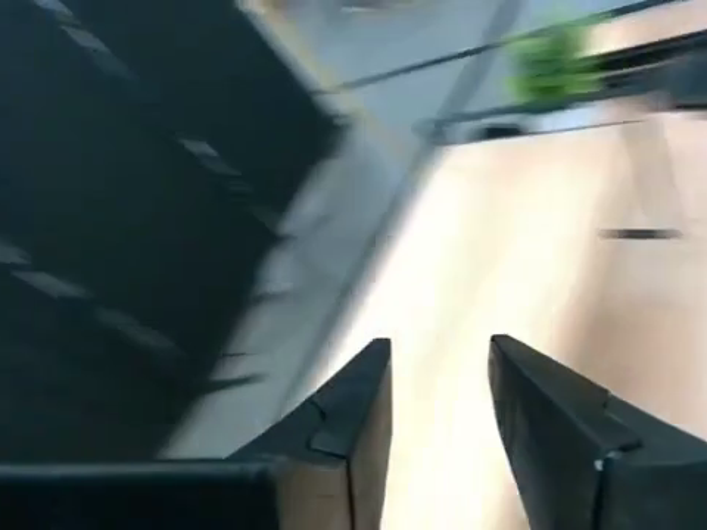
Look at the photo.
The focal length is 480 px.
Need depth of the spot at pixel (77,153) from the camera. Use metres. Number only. 1.83
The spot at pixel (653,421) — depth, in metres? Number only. 0.06
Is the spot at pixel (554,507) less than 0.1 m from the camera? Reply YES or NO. YES
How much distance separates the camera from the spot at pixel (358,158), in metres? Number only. 2.77
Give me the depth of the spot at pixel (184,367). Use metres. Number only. 2.08
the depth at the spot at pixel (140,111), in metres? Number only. 2.01
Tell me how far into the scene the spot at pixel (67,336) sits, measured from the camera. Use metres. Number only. 1.81
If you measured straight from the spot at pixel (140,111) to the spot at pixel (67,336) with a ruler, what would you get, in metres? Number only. 0.93
